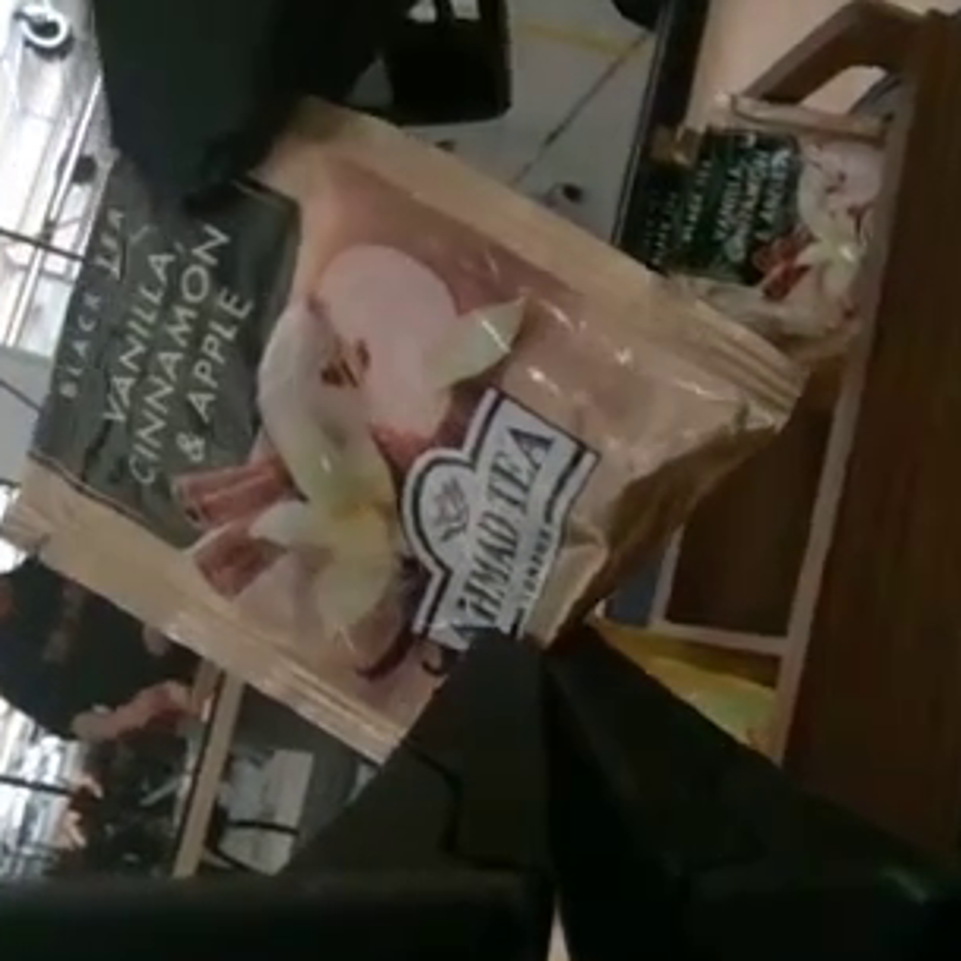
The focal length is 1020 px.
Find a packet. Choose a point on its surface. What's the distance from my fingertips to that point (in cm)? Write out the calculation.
Where the fingertips would meet: pixel (521, 648), depth ≈ 11.0 cm
Packet: pixel (401, 411), depth ≈ 10.9 cm
Ahead = object depth - fingertip depth = 10.9 - 11.0 = -0.1 cm
Right of the fingertips ≈ -1.3 cm
Down from the fingertips ≈ -2.5 cm
Total distance = √(ahead² + right² + down²) = √((-0.1)² + (-1.3)² + (-2.5)²) = 2.8 cm
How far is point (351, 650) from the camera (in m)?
0.116
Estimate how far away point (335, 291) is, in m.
0.111
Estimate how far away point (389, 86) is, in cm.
20.9
